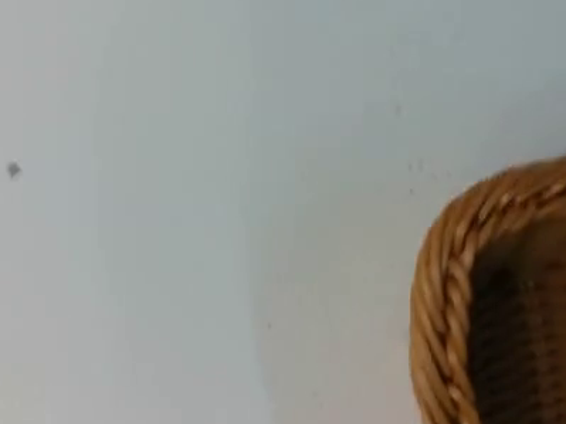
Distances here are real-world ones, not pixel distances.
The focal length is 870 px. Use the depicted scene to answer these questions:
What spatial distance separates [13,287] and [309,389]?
99mm

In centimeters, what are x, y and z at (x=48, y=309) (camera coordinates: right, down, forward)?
(-7.2, 3.0, 26.7)

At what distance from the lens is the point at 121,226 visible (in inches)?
10.72

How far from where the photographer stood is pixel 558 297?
29.1 cm

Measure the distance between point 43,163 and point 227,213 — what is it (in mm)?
59

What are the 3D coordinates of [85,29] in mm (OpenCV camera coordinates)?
(-61, -56, 271)

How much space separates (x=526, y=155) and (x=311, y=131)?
76 millimetres

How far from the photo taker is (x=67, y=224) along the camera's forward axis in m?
0.27

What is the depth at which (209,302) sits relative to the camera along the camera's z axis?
0.909 feet

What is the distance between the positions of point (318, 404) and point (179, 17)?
132 mm

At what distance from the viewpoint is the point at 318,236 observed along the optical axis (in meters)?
0.28

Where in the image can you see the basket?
(443, 314)

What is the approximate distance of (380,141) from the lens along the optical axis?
0.29 metres

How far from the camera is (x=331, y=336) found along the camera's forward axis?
0.28m

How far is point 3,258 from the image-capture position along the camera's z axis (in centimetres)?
26.4
